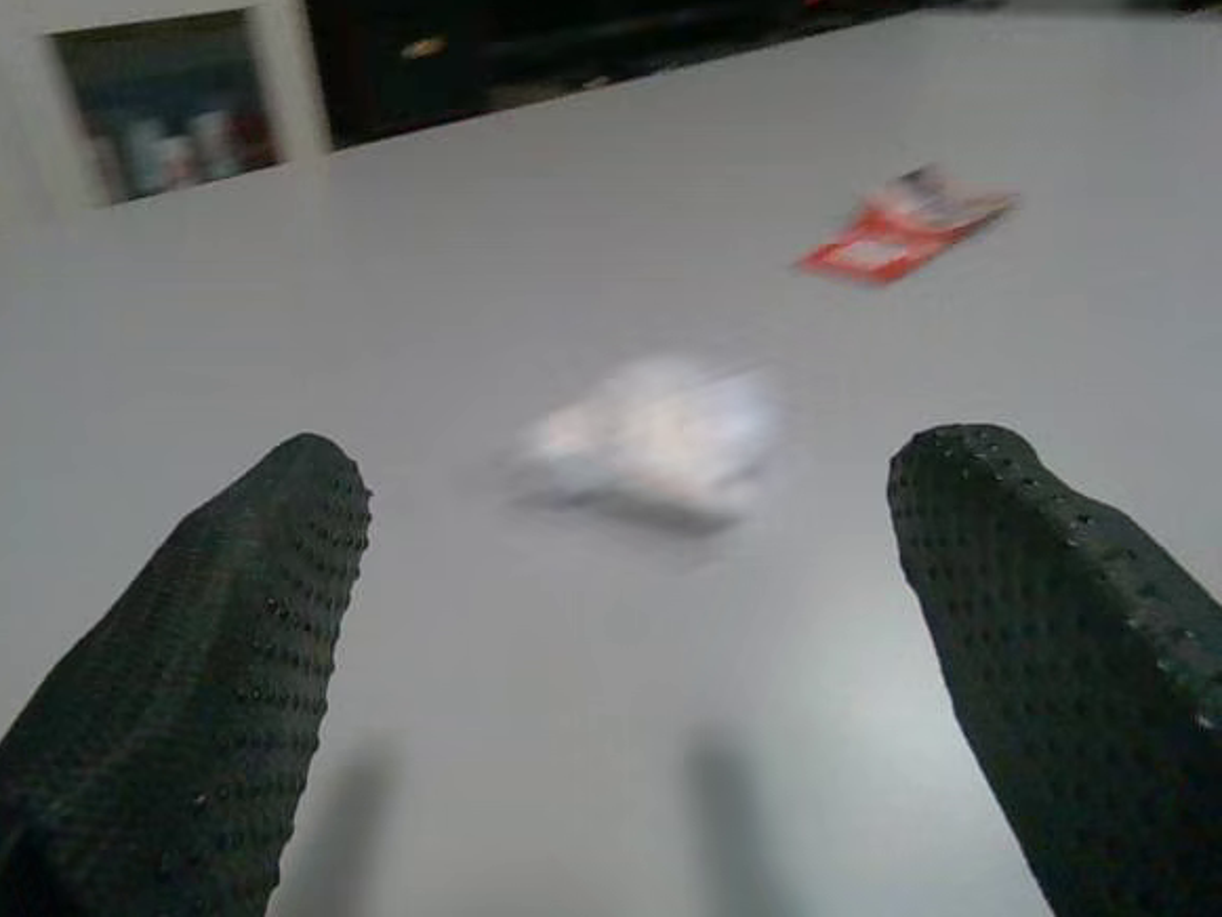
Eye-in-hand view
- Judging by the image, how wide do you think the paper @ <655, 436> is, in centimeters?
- It measures about 4.8 centimeters.
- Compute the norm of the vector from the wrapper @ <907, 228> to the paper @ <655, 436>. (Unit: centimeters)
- It comes to 27.2 centimeters.
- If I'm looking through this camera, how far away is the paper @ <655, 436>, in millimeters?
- 243 millimeters from the camera.
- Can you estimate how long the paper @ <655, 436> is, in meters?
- Roughly 0.073 meters.
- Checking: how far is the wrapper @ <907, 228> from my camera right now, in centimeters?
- I'd say 44.0 centimeters.
